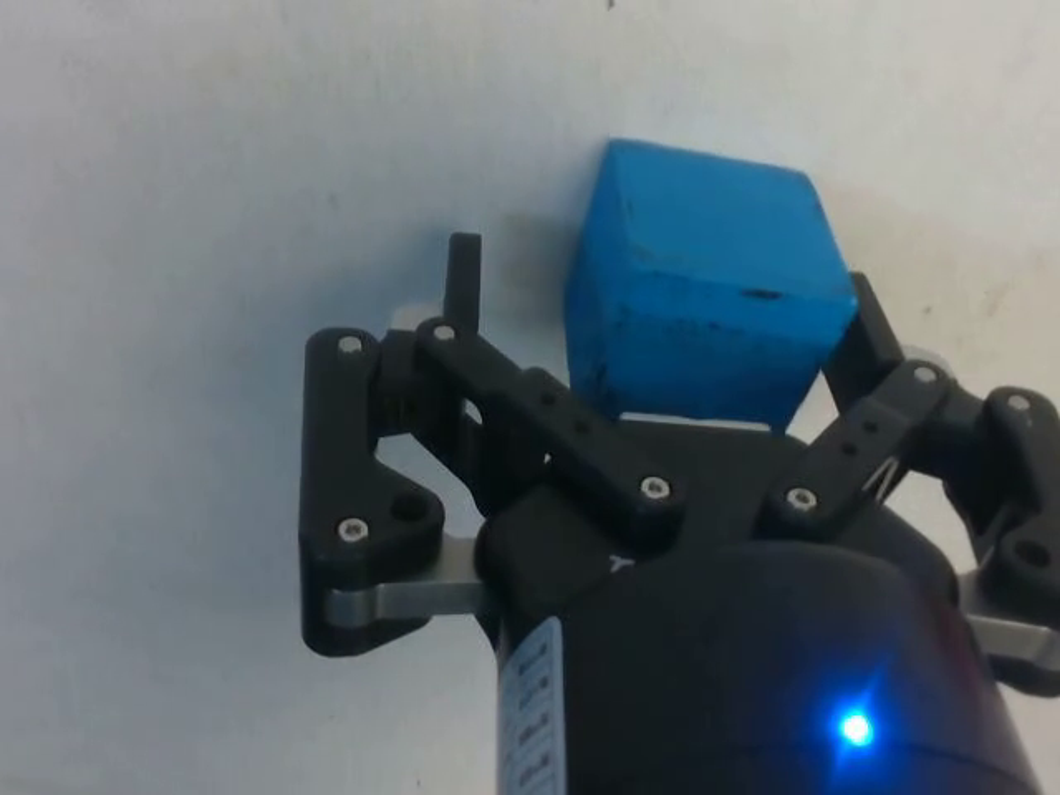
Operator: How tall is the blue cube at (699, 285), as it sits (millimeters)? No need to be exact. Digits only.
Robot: 53
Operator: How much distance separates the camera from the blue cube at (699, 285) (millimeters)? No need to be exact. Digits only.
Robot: 205
